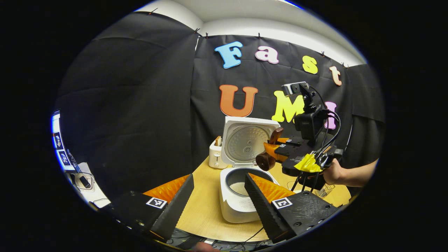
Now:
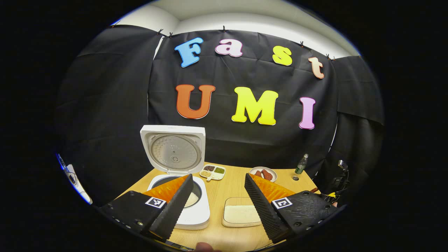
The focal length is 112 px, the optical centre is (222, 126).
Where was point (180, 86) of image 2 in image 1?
[223, 86]
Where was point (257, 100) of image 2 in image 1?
[292, 103]
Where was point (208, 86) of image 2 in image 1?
[251, 88]
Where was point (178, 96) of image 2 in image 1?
[222, 95]
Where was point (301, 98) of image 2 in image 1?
[325, 103]
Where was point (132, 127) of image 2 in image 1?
[173, 124]
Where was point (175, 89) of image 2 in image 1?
[218, 88]
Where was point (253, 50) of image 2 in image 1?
[286, 58]
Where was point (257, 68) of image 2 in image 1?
[291, 75]
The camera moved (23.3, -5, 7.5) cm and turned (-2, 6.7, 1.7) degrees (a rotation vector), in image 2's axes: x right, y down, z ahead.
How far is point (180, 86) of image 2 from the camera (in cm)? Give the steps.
Match in image 1: (223, 86)
Lens distortion: too large to triangulate
Depth by eye ≈ 78.5 cm
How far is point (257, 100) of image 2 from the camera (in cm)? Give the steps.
Match in image 1: (292, 103)
Lens distortion: too large to triangulate
Depth by eye ≈ 76.9 cm
